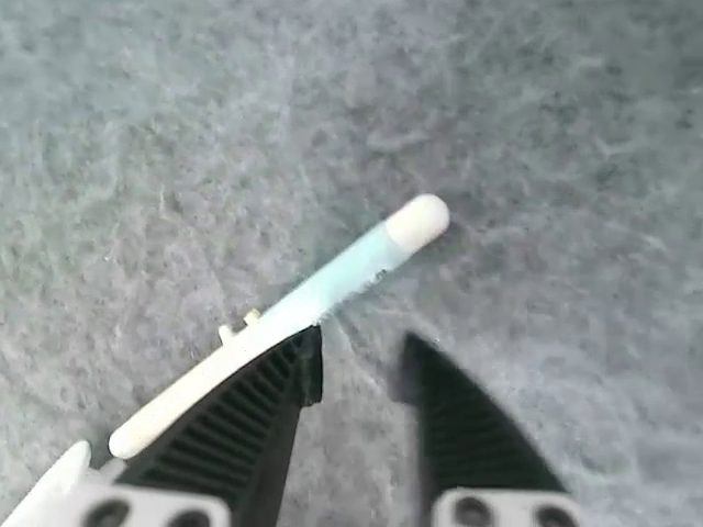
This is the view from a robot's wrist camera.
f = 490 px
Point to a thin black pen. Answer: no thin black pen visible
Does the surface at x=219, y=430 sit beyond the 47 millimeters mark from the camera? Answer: yes
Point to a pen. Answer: x=328, y=286
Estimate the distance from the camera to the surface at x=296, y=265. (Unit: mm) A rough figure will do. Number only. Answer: 148
